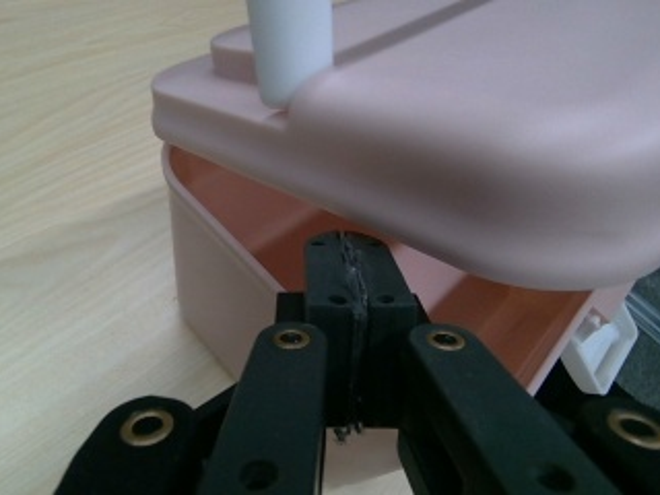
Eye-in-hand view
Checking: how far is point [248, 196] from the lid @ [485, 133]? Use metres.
0.190 m
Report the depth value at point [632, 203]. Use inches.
3.0 in
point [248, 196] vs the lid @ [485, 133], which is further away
point [248, 196]
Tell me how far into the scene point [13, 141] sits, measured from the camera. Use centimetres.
29.9 cm
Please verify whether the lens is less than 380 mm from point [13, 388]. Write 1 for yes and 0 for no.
1
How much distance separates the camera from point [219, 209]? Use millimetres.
241 mm
